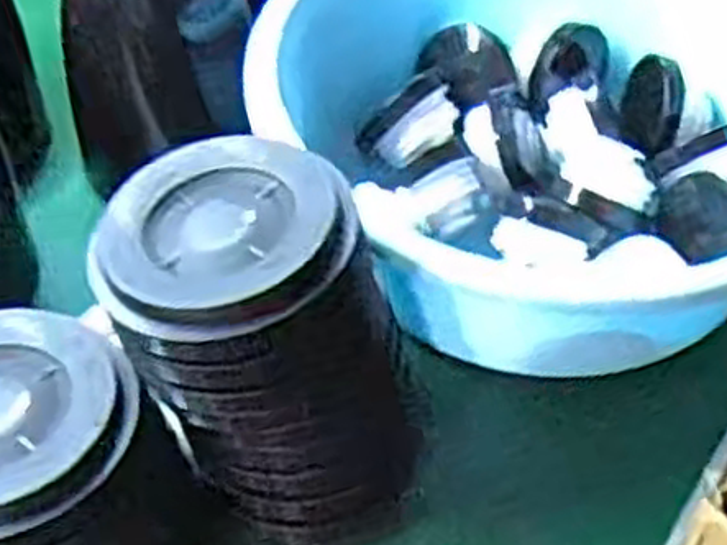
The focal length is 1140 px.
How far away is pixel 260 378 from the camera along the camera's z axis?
613mm

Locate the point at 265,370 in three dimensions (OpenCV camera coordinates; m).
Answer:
(-0.052, 0.052, 0.611)

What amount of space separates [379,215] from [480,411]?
131 millimetres

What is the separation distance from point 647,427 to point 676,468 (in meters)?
0.031

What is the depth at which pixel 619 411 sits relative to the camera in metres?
0.692

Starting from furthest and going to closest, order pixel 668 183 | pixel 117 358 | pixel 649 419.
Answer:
pixel 668 183
pixel 649 419
pixel 117 358

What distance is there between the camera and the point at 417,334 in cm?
66.6

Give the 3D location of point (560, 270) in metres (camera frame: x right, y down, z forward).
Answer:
(0.122, -0.001, 0.703)

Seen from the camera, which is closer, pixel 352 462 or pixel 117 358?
pixel 117 358

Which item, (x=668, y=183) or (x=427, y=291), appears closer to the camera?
(x=427, y=291)

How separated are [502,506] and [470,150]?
24.1cm

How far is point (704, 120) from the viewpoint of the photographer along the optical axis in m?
0.813

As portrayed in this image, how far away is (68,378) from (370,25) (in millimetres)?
364

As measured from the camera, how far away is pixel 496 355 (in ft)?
2.168

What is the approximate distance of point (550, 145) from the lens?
2.590ft

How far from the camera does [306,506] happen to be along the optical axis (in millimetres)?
611

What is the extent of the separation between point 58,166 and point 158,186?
1.001 feet

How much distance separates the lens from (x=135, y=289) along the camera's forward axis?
51.1 cm

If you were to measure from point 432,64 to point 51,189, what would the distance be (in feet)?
0.924

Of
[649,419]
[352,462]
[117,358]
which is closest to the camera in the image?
[117,358]

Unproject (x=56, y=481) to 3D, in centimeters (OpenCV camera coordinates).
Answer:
(-12.9, 8.9, 49.9)

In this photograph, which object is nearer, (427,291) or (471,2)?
(427,291)

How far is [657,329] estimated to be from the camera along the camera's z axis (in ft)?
2.125
